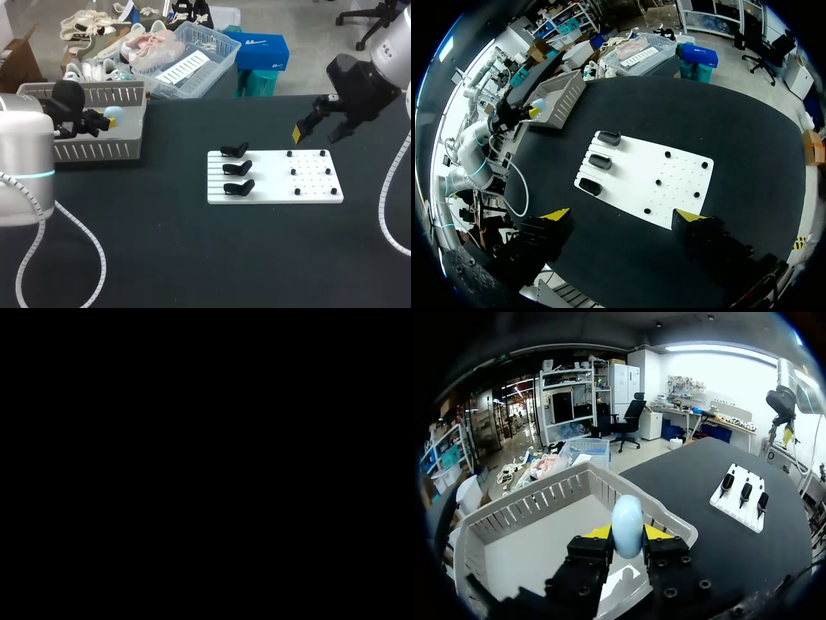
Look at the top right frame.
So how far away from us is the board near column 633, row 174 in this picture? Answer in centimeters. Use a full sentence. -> The board near column 633, row 174 has a depth from the camera of 28.7 centimeters.
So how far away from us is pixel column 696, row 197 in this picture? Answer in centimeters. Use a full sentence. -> Pixel column 696, row 197 has a depth from the camera of 22.1 centimeters.
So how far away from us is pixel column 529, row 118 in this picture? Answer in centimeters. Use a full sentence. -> Pixel column 529, row 118 has a depth from the camera of 35.9 centimeters.
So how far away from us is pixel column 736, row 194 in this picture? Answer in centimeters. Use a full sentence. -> Pixel column 736, row 194 has a depth from the camera of 20.0 centimeters.
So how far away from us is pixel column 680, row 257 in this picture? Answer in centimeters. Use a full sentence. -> Pixel column 680, row 257 has a depth from the camera of 20.5 centimeters.
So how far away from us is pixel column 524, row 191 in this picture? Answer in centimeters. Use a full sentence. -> Pixel column 524, row 191 has a depth from the camera of 43.0 centimeters.
